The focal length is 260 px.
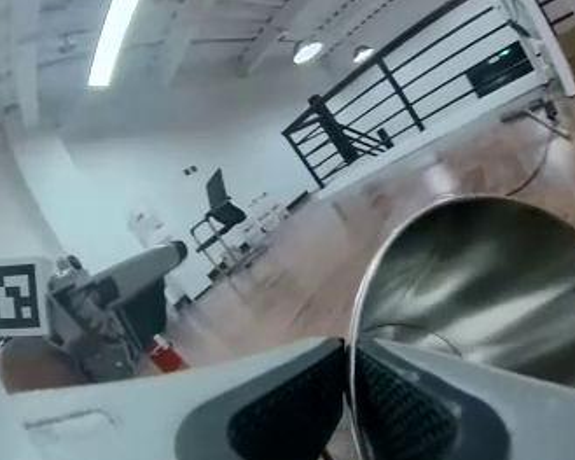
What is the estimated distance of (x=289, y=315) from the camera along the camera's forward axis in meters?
1.04

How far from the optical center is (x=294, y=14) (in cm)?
340.7

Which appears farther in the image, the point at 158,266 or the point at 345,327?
the point at 345,327

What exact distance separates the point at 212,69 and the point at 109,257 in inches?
129.56

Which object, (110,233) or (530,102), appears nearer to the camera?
(530,102)

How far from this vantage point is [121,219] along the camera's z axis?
2.87 metres

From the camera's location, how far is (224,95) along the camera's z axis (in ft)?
13.40

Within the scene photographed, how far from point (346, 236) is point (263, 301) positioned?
1.818ft

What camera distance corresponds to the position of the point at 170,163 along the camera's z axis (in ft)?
11.03

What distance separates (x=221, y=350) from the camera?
1.18m

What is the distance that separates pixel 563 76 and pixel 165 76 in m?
4.17

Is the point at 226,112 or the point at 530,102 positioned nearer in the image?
the point at 530,102

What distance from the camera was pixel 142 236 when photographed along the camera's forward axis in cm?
283.6

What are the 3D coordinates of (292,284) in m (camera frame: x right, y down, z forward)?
(0.022, 0.267, 1.311)

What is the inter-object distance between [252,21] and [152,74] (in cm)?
168.6

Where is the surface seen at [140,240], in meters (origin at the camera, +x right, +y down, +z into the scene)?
(-1.617, 0.130, 2.871)

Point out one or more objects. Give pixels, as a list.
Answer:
- wastebasket (525, 301)

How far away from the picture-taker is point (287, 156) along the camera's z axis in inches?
178.62
